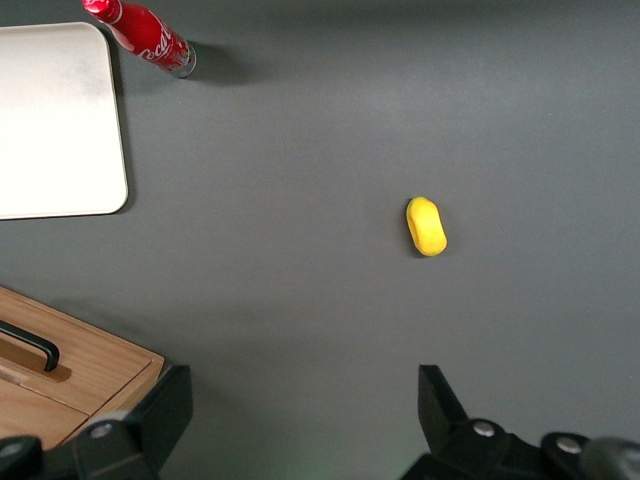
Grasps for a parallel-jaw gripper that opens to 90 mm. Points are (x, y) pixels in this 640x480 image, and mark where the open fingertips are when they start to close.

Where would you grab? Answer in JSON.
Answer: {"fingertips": [[403, 231], [444, 221]]}

